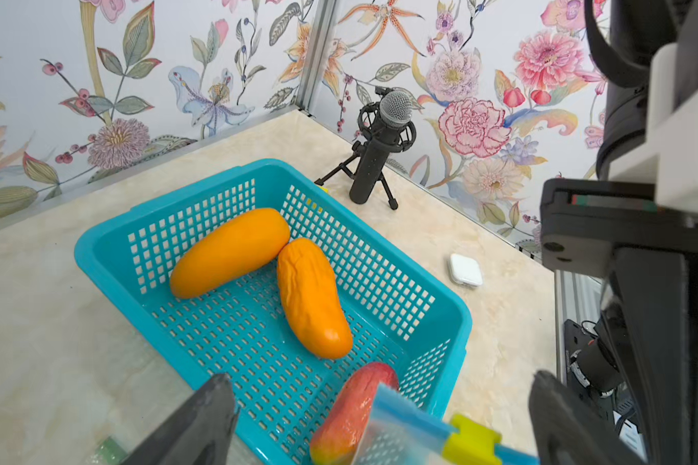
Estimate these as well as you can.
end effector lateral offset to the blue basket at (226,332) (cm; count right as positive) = -17.9
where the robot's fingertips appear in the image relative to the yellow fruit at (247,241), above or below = below
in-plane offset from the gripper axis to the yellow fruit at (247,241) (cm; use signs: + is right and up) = -16.3, -14.0
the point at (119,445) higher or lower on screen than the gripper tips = lower
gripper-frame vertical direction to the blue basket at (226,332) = down
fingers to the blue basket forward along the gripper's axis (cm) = 22.3
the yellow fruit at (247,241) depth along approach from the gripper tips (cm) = 28.2
